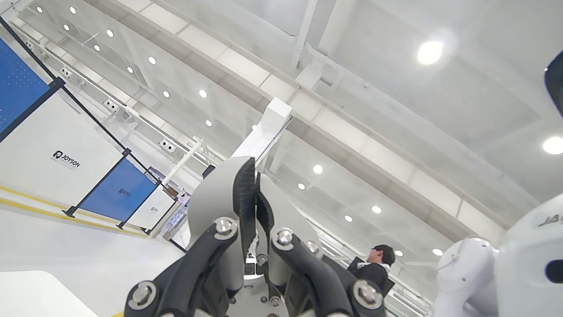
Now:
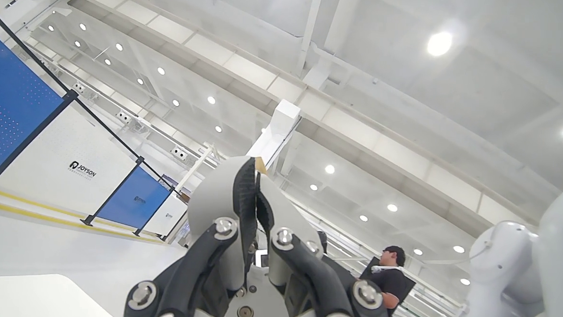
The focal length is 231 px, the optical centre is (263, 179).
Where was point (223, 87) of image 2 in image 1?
[215, 81]
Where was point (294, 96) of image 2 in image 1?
[286, 95]
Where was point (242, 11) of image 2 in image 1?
[238, 5]
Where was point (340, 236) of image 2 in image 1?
[324, 235]
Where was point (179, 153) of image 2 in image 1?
[168, 145]
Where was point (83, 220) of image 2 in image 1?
[65, 211]
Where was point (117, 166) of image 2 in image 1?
[102, 157]
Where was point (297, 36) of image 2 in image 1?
[292, 35]
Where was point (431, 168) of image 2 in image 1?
[415, 173]
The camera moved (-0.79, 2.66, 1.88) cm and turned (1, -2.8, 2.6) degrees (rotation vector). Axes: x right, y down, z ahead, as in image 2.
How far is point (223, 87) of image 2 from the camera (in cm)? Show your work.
Same point in image 1: (215, 81)
Lens distortion: small
With the camera's turn undone = (215, 81) rotated by (-1, 2.8, -2.6) degrees = (223, 89)
Shift in y = 89 - 87 = 2 px, too small to triangulate
Depth by eye: about 541.9 cm
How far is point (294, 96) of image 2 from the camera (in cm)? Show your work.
Same point in image 1: (286, 95)
Lens distortion: small
With the camera's turn undone = (286, 95) rotated by (-1, 2.8, -2.6) degrees = (294, 98)
Shift in y = 98 - 96 = 2 px, too small to triangulate
Depth by eye: about 467.0 cm
